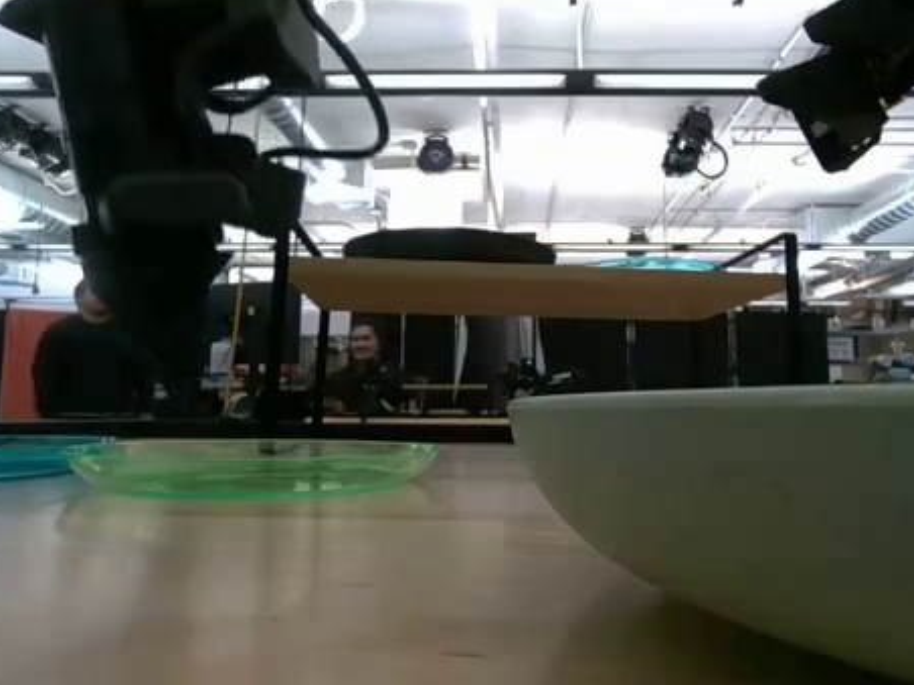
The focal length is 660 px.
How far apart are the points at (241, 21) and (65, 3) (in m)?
0.087
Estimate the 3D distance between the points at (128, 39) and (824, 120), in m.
0.354
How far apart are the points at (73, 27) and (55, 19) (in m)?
0.012
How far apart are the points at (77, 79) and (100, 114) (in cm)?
2.0
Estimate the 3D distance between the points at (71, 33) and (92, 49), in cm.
1.2
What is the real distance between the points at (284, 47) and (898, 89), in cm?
32.0
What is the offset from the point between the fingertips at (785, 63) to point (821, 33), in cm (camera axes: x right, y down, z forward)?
0.6, -0.3, -2.4
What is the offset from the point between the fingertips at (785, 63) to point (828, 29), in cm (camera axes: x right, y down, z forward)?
0.8, -0.5, -2.4
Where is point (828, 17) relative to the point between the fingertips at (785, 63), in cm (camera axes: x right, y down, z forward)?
0.9, -1.1, -2.3
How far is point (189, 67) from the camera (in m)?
0.341
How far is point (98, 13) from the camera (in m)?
0.318
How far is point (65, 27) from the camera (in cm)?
31.7
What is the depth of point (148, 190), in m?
0.264
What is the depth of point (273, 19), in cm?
31.0
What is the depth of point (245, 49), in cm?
32.0
